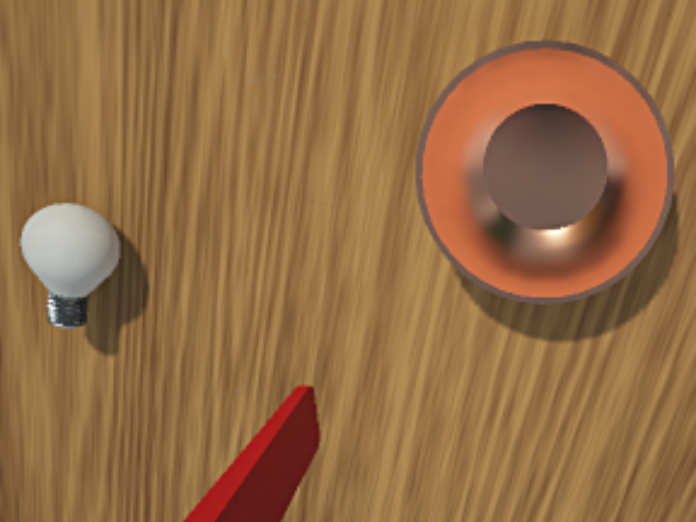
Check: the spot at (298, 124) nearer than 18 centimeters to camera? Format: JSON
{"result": false}
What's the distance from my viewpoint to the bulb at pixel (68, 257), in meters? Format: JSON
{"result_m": 0.371}
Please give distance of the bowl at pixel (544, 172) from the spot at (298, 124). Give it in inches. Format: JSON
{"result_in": 4.5}
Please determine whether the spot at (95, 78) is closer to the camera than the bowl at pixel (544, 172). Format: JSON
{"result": false}
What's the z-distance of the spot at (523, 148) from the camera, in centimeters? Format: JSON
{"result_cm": 33.2}
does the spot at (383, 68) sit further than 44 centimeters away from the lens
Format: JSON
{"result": false}
